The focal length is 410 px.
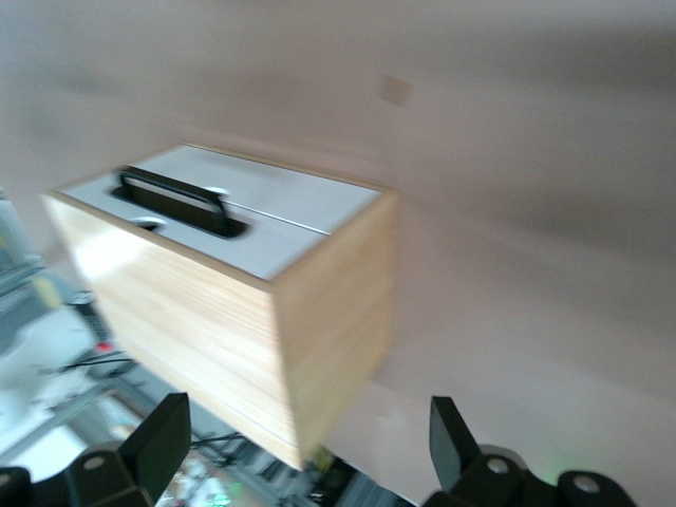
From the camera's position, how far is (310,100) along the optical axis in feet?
1.461

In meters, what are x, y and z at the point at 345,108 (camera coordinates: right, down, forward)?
(0.005, -0.153, 0.425)

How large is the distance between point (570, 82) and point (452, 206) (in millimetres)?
148

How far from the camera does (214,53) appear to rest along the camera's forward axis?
1.599 ft

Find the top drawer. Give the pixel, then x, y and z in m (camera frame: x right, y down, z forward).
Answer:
(254, 249), at (-0.075, -0.005, 0.354)

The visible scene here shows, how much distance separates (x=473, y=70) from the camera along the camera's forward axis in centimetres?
33.9

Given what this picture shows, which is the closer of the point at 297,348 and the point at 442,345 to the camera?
the point at 297,348

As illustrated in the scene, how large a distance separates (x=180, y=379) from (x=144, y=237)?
0.229m

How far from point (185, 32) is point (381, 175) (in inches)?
12.01

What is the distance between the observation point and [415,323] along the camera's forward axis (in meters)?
0.528

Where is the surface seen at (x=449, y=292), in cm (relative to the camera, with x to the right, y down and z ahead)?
(12.5, 4.3, 47.1)

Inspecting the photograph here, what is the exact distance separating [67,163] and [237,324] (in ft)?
2.531

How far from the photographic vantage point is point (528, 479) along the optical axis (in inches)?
4.09

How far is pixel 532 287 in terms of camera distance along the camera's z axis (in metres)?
0.408

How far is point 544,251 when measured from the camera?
38.4 cm

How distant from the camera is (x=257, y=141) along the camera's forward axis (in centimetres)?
52.2

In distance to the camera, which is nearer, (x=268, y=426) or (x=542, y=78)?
(x=542, y=78)

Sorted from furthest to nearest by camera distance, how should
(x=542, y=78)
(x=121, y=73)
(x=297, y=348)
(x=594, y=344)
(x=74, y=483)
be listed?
(x=121, y=73), (x=594, y=344), (x=297, y=348), (x=542, y=78), (x=74, y=483)
